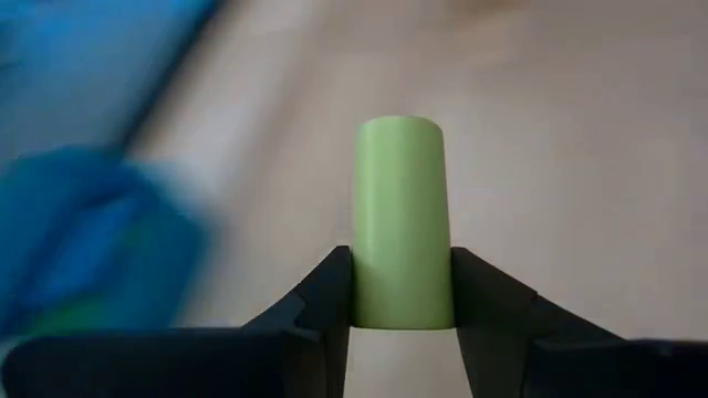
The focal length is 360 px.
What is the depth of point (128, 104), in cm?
32.5
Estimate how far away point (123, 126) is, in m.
0.318
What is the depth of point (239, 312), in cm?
23.8
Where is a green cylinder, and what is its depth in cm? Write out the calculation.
Position in the image: (402, 222)
Opposite edges: (403, 116), (403, 328)
Size in the image = 328 − 116 = 212 px
Actual size ≈ 6.0 cm
Depth = focal length × actual size ÷ size in the image = 360 × 6.0 ÷ 212 = 10.2 cm
